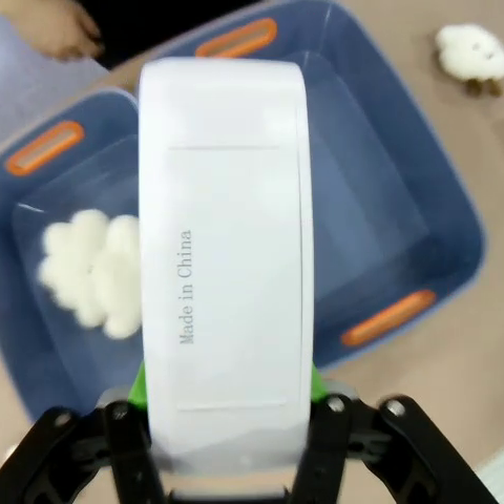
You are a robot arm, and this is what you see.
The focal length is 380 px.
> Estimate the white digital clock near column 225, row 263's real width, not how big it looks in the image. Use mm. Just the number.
48
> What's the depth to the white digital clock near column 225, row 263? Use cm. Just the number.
10
